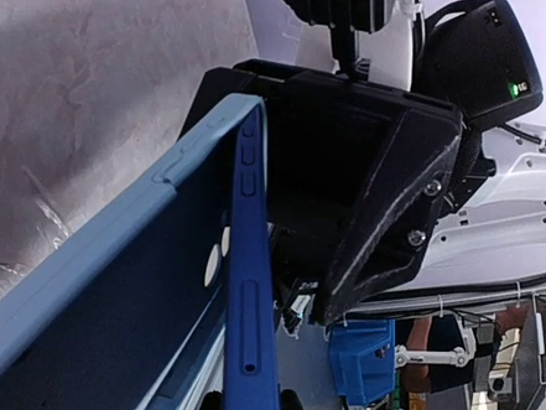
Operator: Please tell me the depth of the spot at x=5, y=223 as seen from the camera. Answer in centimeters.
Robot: 15.1 cm
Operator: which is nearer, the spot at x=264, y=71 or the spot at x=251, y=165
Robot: The spot at x=251, y=165
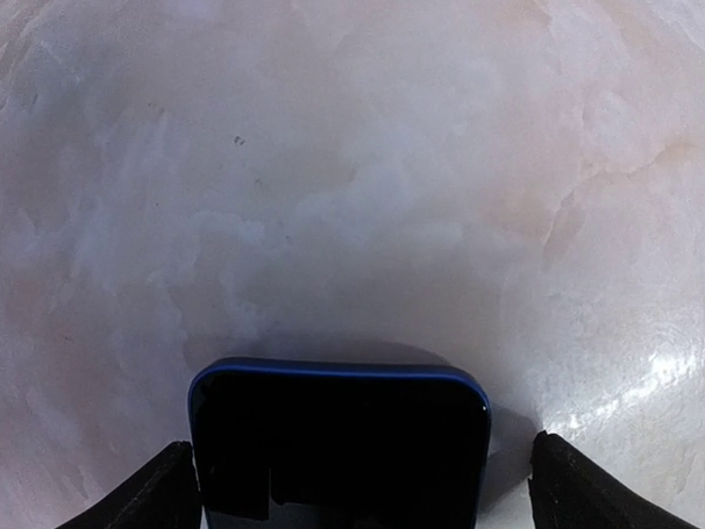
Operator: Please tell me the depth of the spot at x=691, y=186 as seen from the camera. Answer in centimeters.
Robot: 8.8 cm
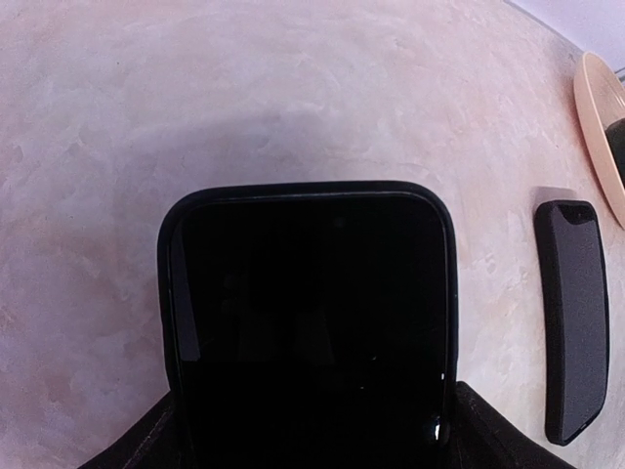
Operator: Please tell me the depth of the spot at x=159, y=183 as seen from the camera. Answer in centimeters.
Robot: 10.7 cm
